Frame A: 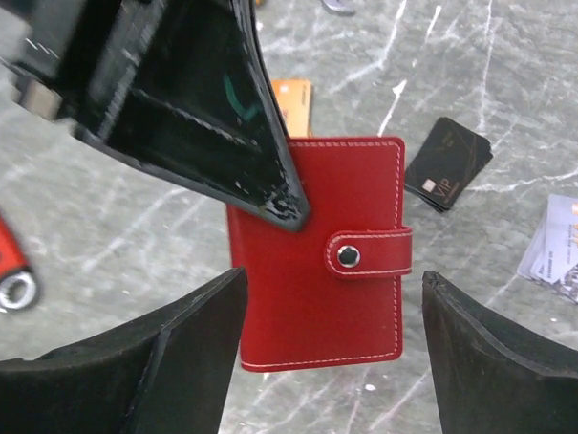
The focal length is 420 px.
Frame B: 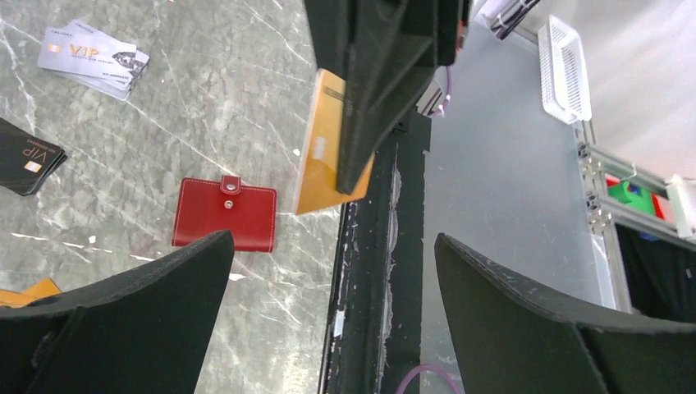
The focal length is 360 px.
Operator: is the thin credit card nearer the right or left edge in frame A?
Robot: Right.
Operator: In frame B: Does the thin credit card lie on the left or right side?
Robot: Left.
